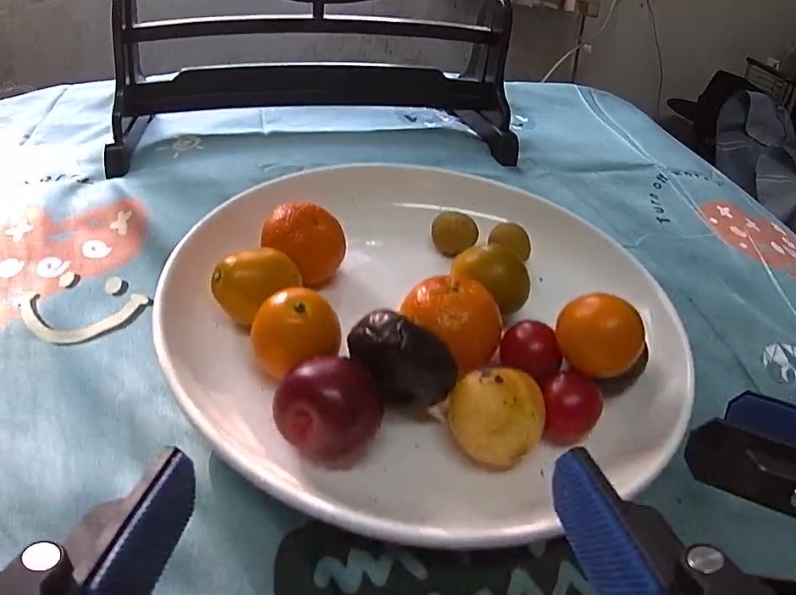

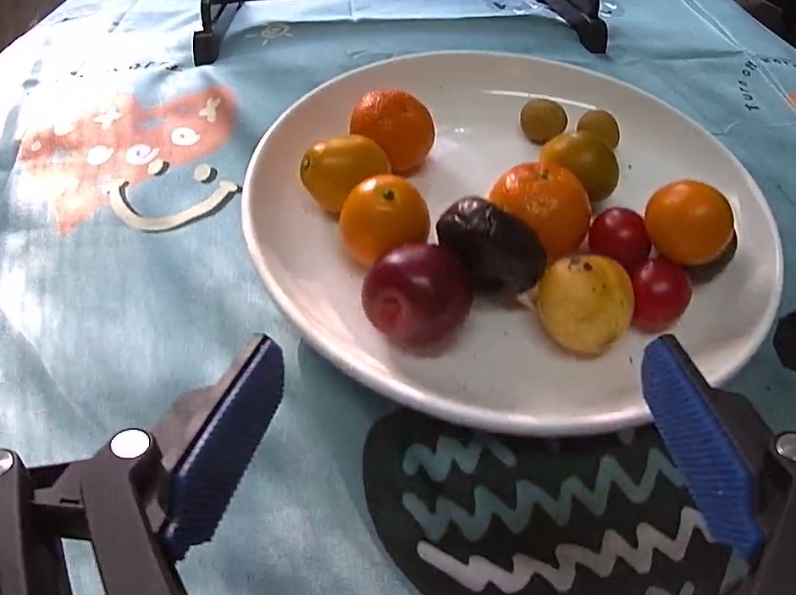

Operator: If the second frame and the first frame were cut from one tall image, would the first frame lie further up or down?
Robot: up
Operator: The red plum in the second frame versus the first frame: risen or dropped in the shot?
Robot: risen
